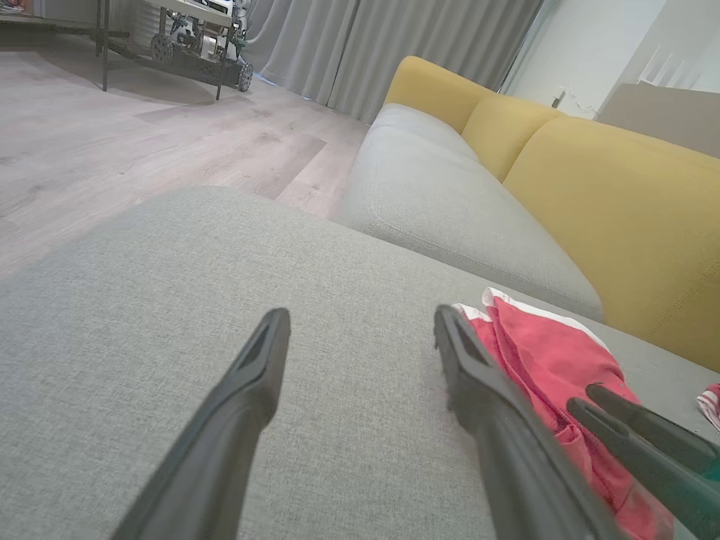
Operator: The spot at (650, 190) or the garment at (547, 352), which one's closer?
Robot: The garment at (547, 352).
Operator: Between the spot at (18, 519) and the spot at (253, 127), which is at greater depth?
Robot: The spot at (253, 127).
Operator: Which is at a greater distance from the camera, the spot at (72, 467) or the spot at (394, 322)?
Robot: The spot at (394, 322).
